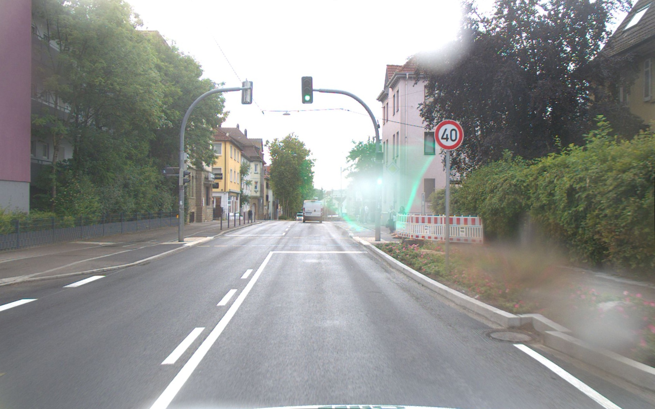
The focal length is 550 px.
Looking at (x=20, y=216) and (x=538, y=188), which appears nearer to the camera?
(x=538, y=188)

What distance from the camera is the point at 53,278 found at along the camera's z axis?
11435mm

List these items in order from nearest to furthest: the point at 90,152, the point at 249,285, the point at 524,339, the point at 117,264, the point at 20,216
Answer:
1. the point at 524,339
2. the point at 249,285
3. the point at 117,264
4. the point at 20,216
5. the point at 90,152

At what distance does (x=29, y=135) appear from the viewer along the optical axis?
20281 mm

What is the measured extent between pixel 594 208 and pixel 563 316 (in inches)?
234

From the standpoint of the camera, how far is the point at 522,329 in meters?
6.73

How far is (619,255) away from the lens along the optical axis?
11227 mm

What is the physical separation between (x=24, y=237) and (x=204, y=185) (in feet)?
105

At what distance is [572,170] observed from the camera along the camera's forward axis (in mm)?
12981

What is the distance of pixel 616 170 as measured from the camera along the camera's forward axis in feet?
35.9

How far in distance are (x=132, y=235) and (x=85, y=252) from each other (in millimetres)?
10037

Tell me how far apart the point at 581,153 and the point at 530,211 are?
216 cm

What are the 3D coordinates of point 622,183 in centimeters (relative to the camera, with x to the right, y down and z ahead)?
(561, -33, 1067)

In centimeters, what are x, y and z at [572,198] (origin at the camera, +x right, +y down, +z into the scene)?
(561, -7, 1286)

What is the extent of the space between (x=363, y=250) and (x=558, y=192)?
646cm

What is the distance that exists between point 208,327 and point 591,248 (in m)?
9.42

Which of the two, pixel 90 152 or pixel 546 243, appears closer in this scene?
pixel 546 243

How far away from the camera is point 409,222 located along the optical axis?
77.7 ft

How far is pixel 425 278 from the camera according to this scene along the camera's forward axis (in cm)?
1057

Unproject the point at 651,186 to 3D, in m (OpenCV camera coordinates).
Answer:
(5.74, -0.25, 9.94)

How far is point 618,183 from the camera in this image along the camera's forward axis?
1057cm

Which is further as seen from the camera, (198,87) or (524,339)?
(198,87)

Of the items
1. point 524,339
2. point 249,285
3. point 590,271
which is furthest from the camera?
point 590,271
